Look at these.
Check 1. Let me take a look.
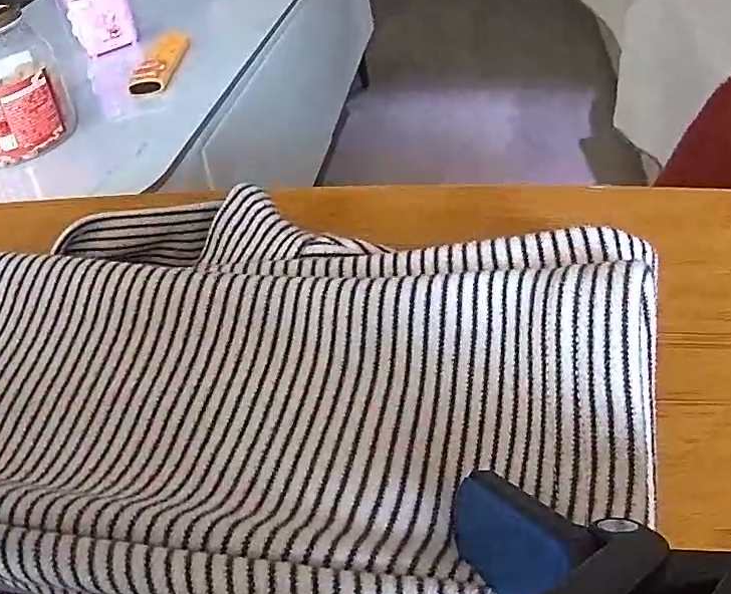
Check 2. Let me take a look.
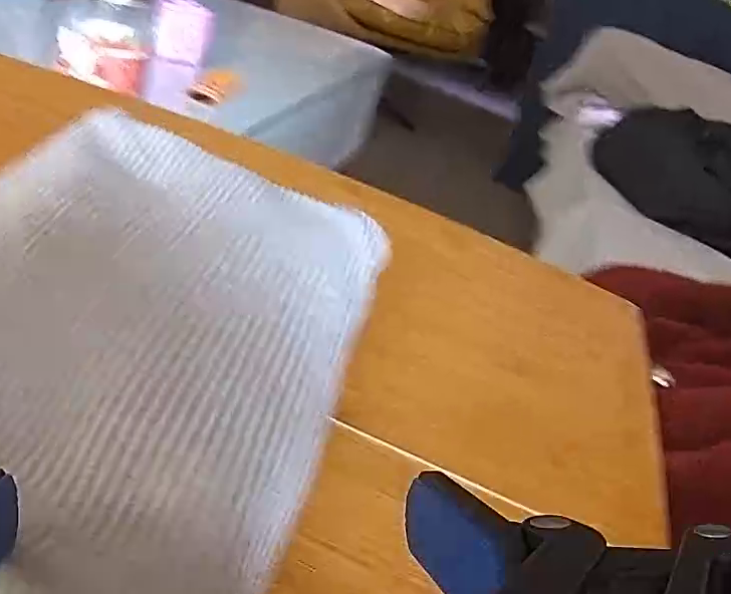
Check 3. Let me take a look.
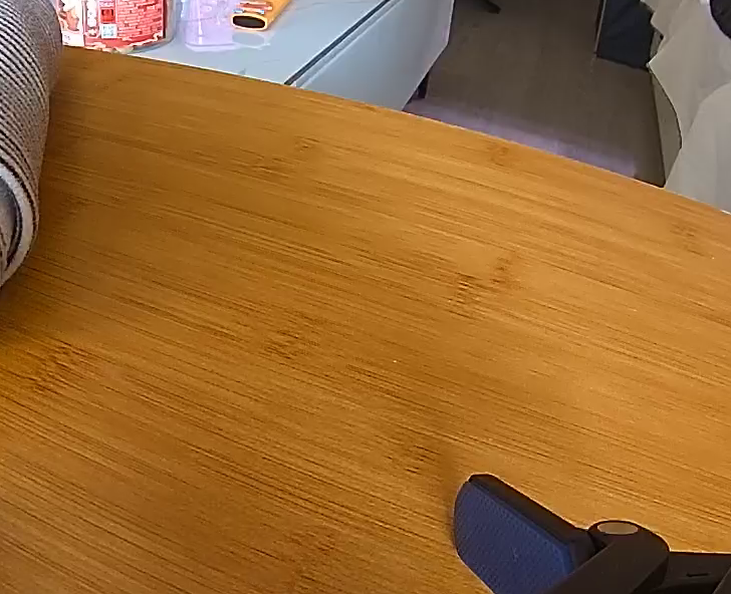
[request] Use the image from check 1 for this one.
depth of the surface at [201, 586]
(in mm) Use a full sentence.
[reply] The z-distance from the camera to the surface at [201, 586] is 139 mm.
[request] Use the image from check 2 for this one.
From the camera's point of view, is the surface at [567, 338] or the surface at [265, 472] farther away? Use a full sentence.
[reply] Out of the surface at [265, 472] and the surface at [567, 338], the one further from the camera is the surface at [567, 338].
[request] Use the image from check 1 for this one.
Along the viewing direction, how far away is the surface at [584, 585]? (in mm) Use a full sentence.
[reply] From where the picture was taken, the surface at [584, 585] is about 81 mm away.
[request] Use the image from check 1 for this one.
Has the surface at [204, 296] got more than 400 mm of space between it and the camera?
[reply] Nope.
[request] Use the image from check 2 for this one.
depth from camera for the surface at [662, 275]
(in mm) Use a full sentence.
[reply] The surface at [662, 275] is at a depth of 750 mm.
